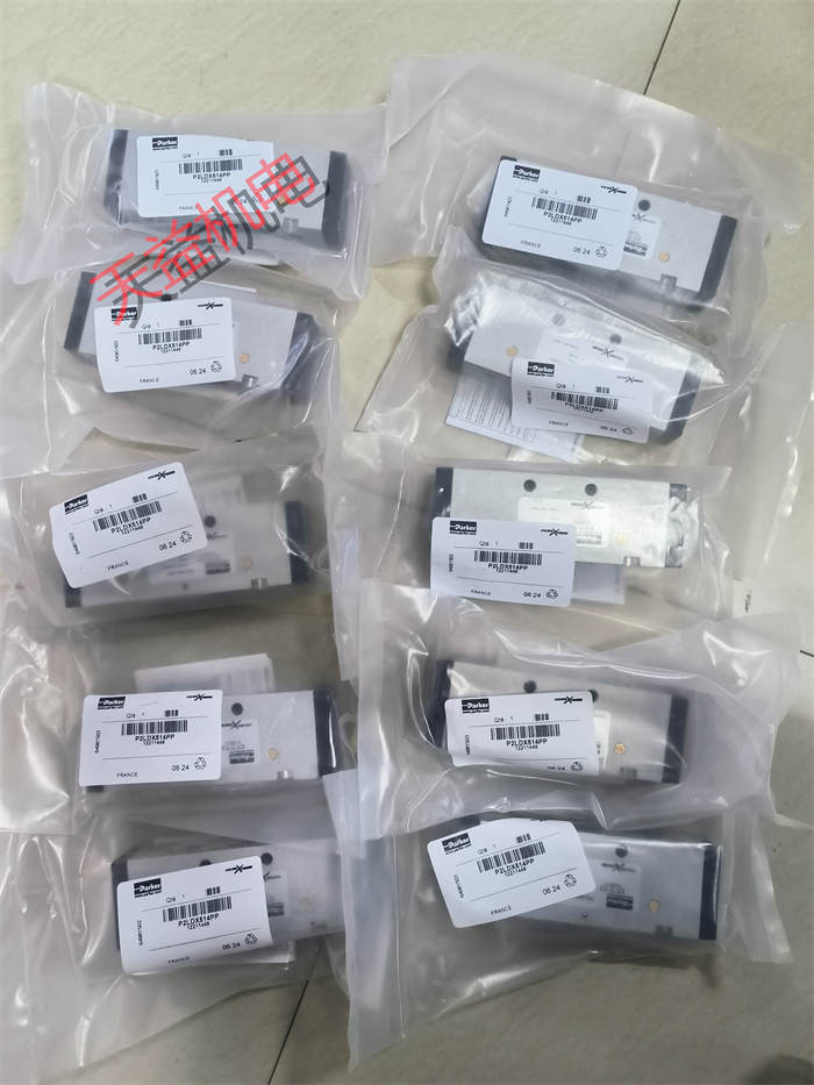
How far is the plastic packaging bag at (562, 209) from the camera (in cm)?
52.4
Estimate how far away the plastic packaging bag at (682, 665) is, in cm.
50.1
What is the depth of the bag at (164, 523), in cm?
52.3
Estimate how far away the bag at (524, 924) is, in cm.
49.5
